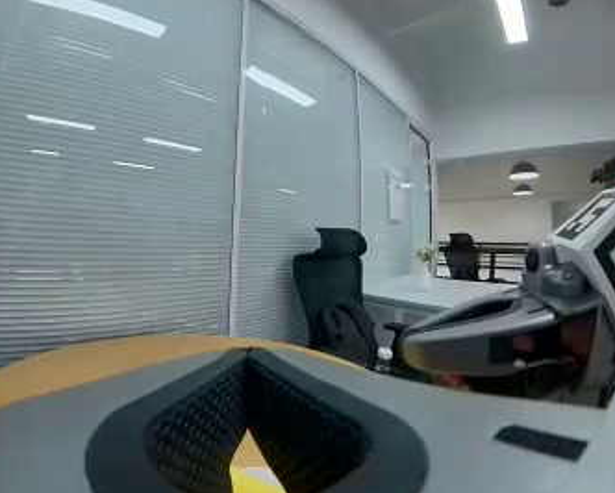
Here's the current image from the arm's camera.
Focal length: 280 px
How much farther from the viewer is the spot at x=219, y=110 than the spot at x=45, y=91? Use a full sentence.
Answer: Compared with the spot at x=45, y=91, the spot at x=219, y=110 is farther from the lens by 0.51 meters.
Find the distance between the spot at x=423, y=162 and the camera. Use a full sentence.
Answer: Relative to the camera, the spot at x=423, y=162 sits at a depth of 3.28 meters.
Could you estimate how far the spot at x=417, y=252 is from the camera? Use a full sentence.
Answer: The estimated depth of the spot at x=417, y=252 from the camera is 1.86 meters.
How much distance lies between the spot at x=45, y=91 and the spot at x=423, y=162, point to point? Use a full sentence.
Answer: Between the spot at x=45, y=91 and the spot at x=423, y=162, the distance is 3.55 meters.
